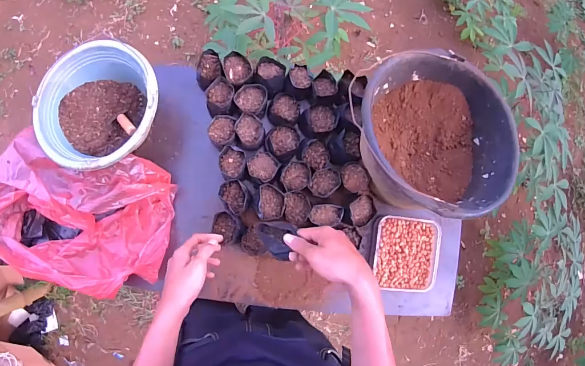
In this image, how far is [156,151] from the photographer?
711mm

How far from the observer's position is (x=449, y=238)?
0.768 m

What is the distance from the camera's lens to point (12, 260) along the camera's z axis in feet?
1.748

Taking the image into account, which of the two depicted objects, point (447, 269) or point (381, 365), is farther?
point (447, 269)

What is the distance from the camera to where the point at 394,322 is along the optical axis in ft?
4.853

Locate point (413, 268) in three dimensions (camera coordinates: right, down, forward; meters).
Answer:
(0.268, 0.177, 0.713)

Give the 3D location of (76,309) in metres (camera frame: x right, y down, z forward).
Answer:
(-0.949, 0.580, 1.286)

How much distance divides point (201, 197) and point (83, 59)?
0.386m

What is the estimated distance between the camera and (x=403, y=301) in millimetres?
721

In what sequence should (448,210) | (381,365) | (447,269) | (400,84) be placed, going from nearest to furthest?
(381,365)
(448,210)
(400,84)
(447,269)

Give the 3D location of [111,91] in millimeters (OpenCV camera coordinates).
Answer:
(-382, -205, 668)

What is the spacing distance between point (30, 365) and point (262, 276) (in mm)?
1291

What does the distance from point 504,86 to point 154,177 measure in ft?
4.565

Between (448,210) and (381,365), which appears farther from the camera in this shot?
(448,210)

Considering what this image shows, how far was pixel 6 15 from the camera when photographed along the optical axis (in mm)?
1425

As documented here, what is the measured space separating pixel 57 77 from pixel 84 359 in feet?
4.403

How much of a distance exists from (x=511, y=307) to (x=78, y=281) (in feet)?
6.327

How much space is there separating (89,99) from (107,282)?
0.387 meters

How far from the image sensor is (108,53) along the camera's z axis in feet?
1.868

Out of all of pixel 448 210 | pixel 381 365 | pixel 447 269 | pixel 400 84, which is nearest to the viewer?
pixel 381 365

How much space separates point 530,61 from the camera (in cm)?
165.2

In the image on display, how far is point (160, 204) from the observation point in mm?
674
